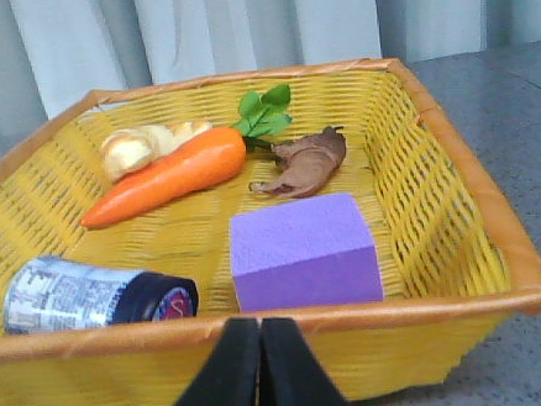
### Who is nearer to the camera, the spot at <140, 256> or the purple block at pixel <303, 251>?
Pretty sure it's the purple block at pixel <303, 251>.

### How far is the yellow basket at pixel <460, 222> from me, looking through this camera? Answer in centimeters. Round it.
Looks like 29 cm.

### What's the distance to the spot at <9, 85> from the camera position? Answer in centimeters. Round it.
That's 73 cm.

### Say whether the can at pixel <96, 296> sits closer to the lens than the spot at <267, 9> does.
Yes

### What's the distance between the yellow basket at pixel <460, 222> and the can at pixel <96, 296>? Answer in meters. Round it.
~0.17 m

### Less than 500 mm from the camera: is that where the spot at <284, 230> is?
Yes

